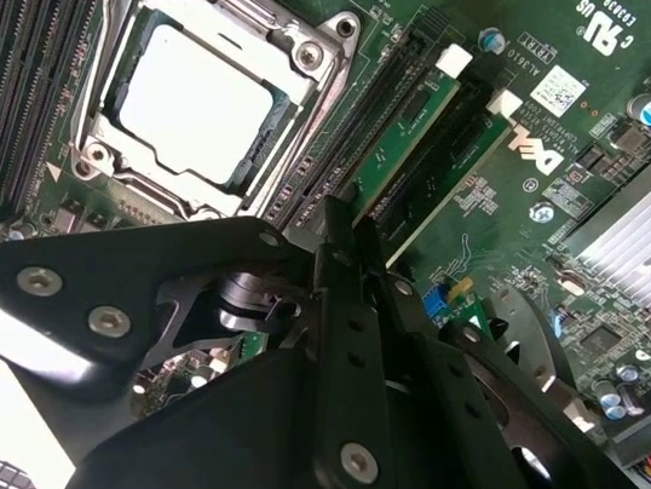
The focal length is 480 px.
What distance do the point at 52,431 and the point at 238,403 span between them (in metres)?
0.027

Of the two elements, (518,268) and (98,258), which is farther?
(518,268)

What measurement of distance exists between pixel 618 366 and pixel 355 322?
0.540ft

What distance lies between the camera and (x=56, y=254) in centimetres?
7.9

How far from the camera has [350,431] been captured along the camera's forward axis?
70 millimetres

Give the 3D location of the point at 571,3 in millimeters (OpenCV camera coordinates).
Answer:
(72, -71, 142)

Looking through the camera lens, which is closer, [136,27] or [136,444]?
[136,444]

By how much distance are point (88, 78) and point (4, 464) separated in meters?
0.162

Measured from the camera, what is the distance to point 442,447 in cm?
8.1

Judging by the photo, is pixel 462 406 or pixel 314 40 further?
pixel 314 40

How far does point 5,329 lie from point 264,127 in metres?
0.110

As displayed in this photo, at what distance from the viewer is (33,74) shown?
6.42 inches

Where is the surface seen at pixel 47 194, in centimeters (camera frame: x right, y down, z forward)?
(-11.1, -2.0, 18.6)

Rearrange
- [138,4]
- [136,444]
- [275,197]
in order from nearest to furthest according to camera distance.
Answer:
[136,444] < [138,4] < [275,197]

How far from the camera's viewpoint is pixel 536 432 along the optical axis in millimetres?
103

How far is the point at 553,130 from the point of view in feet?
0.527

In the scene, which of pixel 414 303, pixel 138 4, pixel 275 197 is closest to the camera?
pixel 414 303

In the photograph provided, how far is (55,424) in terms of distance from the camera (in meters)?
0.067

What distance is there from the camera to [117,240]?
0.090 meters

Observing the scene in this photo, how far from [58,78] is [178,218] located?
0.210ft

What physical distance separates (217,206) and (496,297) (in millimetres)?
104

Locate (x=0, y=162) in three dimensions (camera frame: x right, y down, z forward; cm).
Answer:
(-12.4, -3.1, 17.7)

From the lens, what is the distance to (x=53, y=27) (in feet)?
0.504
